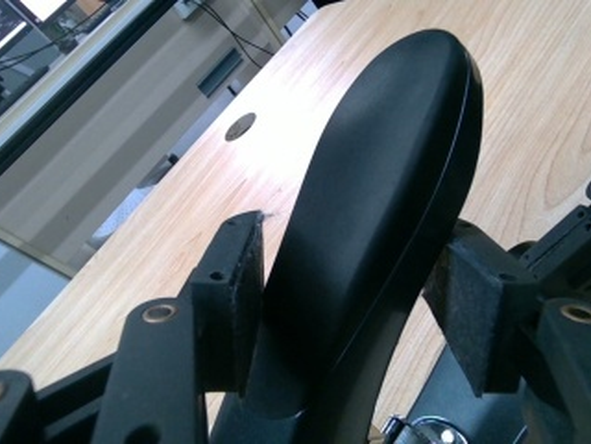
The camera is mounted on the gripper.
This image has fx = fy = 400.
point-to-point distance the surface at (50,110)–the surface at (551,143):
110.1 cm
point-to-point distance the surface at (558,167)–the surface at (60,98):
111.1 cm
point-to-point distance the surface at (455,304)–the surface at (298,115):
37.7 cm
distance from camera to the surface at (551,143):
22.8 cm
